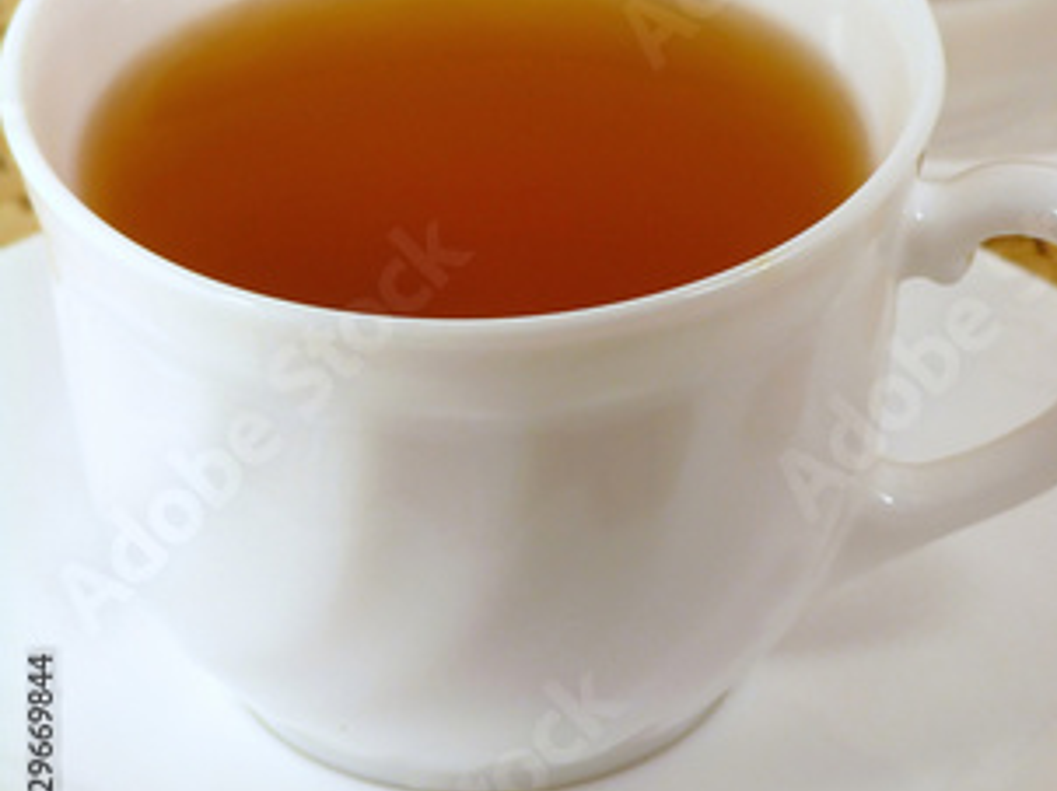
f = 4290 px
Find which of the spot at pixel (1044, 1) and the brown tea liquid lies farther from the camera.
Farther: the spot at pixel (1044, 1)
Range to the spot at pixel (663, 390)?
0.365 m from the camera.
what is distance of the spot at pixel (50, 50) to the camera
About 0.397 m from the camera.
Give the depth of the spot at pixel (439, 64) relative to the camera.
It's roughly 0.423 m from the lens.
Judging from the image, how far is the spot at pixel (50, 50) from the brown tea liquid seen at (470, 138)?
roughly 0.041 m
